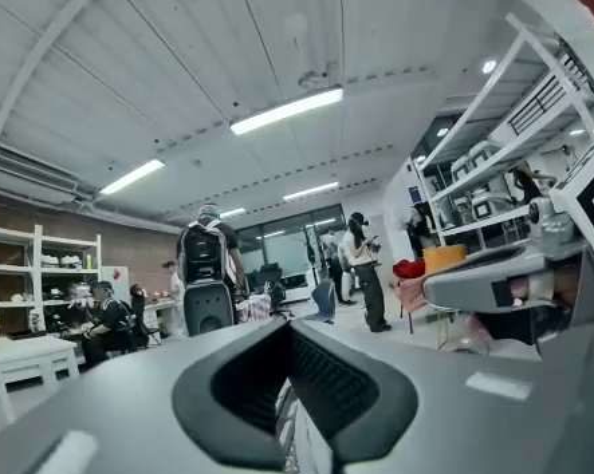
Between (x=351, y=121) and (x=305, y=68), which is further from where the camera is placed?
(x=351, y=121)

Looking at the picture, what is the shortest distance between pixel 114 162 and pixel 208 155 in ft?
4.788

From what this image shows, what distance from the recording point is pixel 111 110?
4.575 ft

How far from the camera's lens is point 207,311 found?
1252 millimetres

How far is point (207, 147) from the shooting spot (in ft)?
8.486

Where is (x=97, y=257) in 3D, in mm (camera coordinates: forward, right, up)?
(2360, -3149, -402)

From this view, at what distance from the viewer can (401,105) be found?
8.115 feet

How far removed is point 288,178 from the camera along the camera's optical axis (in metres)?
4.239

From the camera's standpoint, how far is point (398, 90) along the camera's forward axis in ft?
6.361

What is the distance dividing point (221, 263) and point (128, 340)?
7.218ft

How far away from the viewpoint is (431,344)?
67.89 inches

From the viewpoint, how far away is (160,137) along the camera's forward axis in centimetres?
207.6

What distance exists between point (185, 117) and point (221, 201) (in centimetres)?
266.7

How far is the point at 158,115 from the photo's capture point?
5.740 ft

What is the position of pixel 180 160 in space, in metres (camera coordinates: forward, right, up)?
(2.666, -1.788, 1.171)

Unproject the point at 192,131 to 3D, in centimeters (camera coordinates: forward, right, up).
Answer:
(218.1, -133.7, 134.3)

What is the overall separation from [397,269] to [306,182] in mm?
2796

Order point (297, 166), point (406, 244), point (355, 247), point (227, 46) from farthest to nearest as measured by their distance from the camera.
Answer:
point (406, 244), point (297, 166), point (355, 247), point (227, 46)

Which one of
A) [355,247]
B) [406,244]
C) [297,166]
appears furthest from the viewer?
[406,244]

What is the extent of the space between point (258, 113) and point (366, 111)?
5.642 ft

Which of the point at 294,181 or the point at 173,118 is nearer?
the point at 173,118

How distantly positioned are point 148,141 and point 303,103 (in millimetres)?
2051
